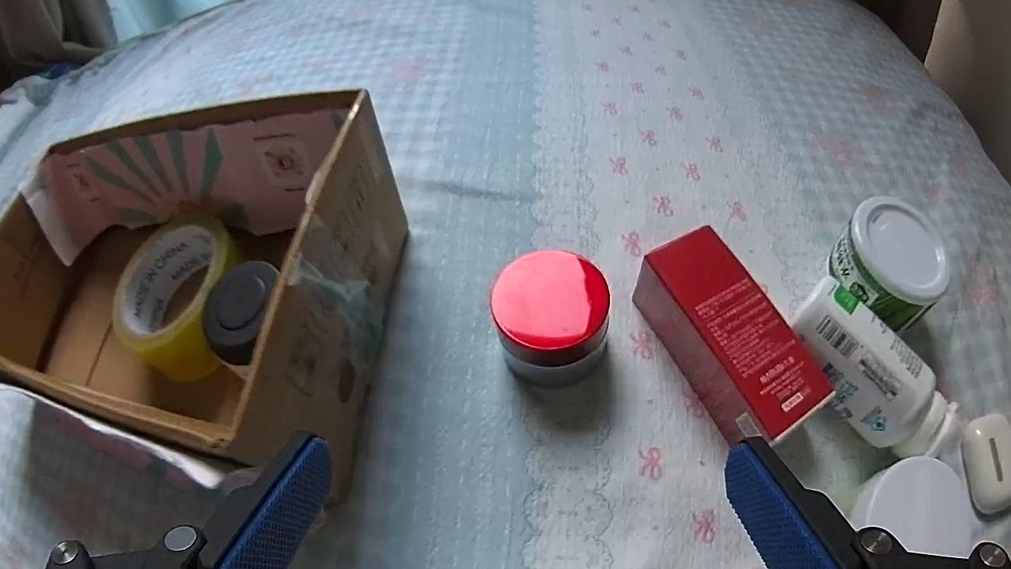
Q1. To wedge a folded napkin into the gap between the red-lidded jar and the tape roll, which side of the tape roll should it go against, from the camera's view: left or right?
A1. right

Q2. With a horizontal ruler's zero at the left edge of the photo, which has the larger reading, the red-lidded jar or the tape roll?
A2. the red-lidded jar

